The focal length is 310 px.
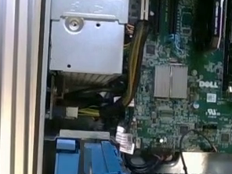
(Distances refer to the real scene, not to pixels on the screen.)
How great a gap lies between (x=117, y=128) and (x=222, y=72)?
0.179 m

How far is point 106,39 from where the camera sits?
27.0cm

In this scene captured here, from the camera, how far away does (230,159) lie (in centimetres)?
44.6

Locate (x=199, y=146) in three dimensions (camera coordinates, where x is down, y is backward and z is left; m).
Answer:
(0.083, -0.430, -0.114)

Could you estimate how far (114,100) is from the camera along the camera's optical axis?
0.365 metres

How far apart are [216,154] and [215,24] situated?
18.5cm

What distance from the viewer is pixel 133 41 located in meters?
0.341

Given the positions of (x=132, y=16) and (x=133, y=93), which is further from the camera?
(x=132, y=16)

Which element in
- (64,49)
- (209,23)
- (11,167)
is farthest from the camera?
(11,167)

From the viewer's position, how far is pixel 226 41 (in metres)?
0.441

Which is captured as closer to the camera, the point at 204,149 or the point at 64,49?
the point at 64,49

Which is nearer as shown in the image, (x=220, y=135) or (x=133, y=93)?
(x=133, y=93)

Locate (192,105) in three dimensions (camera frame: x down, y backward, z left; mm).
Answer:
(26, -430, -103)

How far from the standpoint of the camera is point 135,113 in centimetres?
42.0

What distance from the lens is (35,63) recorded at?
0.428 metres

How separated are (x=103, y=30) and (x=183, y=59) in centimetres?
19.4

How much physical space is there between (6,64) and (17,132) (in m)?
0.096

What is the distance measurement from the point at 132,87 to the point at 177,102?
0.357ft

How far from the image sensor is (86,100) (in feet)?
1.239

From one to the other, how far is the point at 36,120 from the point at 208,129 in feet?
0.862

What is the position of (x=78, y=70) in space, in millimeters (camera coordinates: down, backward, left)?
(-14, -265, 33)

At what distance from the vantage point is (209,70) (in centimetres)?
43.8

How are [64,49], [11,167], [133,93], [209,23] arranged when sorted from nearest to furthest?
[64,49]
[133,93]
[209,23]
[11,167]
